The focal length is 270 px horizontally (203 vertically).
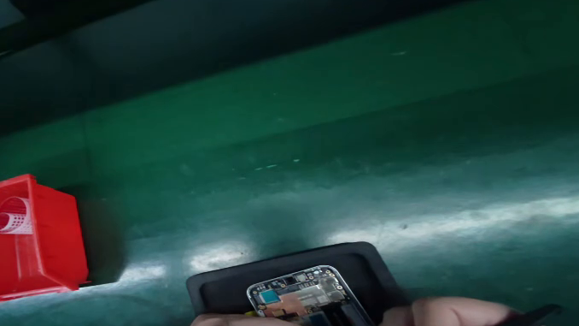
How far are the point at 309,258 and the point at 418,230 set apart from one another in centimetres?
9.5

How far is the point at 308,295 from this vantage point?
0.207 metres

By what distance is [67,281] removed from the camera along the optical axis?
165mm

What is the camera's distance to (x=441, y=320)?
146 mm

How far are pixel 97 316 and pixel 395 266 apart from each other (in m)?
0.281

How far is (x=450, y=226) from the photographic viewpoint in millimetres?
263

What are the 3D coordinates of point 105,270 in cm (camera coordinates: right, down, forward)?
(-17.8, 13.9, 21.1)

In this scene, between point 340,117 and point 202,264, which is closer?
point 202,264

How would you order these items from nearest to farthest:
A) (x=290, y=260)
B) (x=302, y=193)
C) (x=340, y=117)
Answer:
(x=290, y=260) → (x=302, y=193) → (x=340, y=117)

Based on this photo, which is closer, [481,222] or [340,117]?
[481,222]

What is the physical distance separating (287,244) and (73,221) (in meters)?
0.219

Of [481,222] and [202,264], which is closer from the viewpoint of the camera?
[202,264]

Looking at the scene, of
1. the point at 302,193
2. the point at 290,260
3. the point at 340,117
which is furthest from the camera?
the point at 340,117

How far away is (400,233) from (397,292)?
0.212 ft

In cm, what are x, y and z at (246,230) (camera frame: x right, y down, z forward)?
(-3.5, 8.1, 24.5)

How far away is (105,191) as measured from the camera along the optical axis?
0.827 feet

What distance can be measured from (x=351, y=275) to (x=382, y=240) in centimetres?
5.0

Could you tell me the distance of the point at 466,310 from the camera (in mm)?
154

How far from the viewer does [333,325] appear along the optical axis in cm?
20.2

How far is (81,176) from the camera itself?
0.263 m

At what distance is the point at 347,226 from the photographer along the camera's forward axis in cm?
25.5

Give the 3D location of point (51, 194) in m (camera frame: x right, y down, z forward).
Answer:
(-0.216, 0.031, 0.199)

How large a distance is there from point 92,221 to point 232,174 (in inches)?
6.52
